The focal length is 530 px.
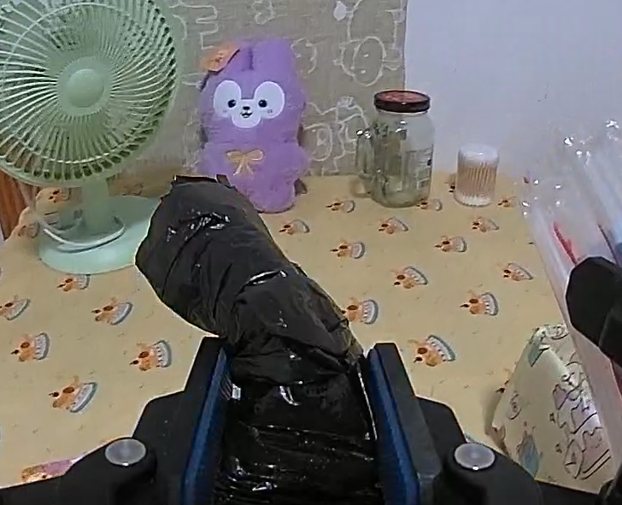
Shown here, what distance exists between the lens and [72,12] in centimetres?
39.4

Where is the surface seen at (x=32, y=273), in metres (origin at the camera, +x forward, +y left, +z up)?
(0.543, 0.317, -0.027)

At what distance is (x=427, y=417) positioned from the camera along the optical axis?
0.09m

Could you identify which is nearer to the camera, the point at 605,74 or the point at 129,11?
the point at 129,11

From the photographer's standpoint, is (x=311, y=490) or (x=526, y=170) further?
(x=526, y=170)

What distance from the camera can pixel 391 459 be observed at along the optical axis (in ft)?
0.29

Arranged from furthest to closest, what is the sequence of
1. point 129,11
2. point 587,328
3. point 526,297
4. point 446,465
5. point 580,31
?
point 580,31 → point 526,297 → point 129,11 → point 587,328 → point 446,465

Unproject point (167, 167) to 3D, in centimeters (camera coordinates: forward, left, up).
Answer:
(75.7, 21.4, 12.6)

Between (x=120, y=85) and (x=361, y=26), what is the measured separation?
1.256 feet

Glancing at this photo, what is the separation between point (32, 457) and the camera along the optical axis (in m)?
0.32

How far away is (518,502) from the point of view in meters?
0.07

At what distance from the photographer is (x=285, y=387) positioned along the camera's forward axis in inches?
4.07

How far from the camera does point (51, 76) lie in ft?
1.33

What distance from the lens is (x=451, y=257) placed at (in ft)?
1.88

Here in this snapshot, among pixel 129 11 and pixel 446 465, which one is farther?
pixel 129 11

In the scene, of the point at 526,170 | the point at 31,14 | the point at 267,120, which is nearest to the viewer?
the point at 31,14

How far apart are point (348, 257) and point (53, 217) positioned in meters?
0.36

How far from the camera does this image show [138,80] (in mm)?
462

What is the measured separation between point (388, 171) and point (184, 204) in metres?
0.57

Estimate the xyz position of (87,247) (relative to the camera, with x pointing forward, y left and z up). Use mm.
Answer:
(557, 251, 3)

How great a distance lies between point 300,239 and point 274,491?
51.7 cm

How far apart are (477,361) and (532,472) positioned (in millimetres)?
143
